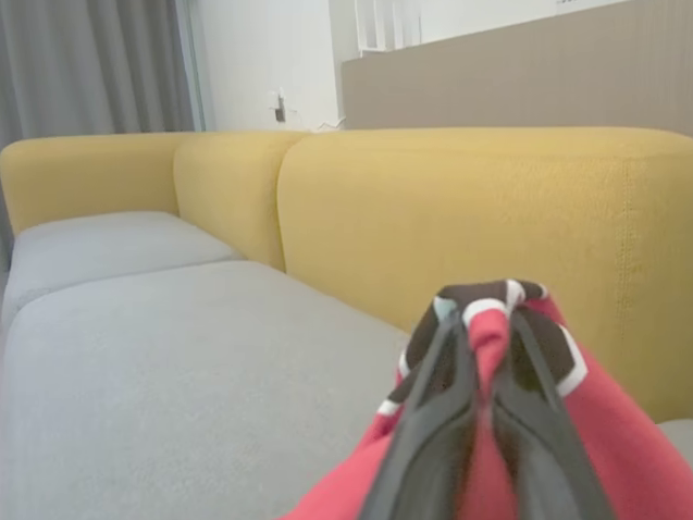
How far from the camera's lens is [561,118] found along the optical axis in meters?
0.98

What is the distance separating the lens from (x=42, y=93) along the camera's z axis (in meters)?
3.13

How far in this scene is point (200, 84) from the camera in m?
3.16

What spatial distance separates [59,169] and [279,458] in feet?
7.30

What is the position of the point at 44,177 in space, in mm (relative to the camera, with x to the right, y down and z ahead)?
(-1171, -322, 2443)

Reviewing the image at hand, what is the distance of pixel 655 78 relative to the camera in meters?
0.79

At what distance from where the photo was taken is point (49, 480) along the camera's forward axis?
2.015ft

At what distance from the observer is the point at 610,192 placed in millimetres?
588

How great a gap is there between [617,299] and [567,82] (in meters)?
0.55

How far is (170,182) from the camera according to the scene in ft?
8.41

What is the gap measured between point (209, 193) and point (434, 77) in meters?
1.01

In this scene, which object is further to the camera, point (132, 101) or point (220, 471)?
point (132, 101)

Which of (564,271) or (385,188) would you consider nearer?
(564,271)

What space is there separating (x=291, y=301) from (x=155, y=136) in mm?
1788

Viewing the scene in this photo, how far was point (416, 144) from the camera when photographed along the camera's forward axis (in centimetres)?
99.0

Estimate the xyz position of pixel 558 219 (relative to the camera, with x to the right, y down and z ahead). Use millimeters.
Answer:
(266, -53, 641)

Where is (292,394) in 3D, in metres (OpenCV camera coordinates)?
(-0.064, 0.166, 0.686)

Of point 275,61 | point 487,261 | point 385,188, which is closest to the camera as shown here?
point 487,261

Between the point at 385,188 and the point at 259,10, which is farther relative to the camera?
the point at 259,10

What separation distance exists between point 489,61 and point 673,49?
449 mm

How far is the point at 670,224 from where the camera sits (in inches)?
22.73

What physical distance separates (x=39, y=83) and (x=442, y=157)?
113.27 inches

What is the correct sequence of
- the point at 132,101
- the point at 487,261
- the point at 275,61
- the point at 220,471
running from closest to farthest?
the point at 220,471 < the point at 487,261 < the point at 275,61 < the point at 132,101
